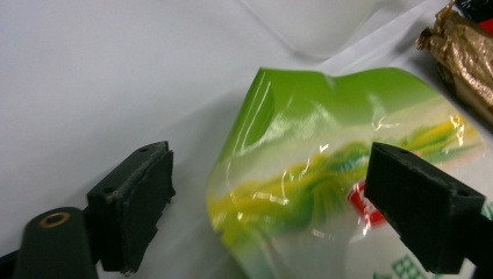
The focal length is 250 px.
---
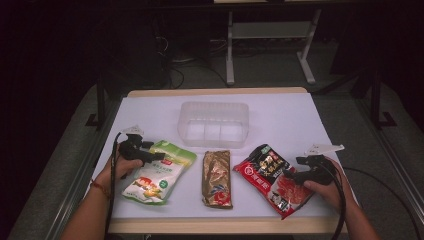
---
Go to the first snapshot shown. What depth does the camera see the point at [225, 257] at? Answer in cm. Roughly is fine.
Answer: 9 centimeters
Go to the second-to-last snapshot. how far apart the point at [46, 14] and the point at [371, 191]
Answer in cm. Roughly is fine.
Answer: 18 centimeters
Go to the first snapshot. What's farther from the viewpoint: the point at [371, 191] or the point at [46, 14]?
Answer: the point at [46, 14]
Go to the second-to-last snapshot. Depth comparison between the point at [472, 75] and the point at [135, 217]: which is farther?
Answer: the point at [472, 75]
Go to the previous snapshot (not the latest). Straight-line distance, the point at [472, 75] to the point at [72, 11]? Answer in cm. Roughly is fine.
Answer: 25 centimeters
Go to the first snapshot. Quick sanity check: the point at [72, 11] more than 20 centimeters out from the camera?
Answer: no
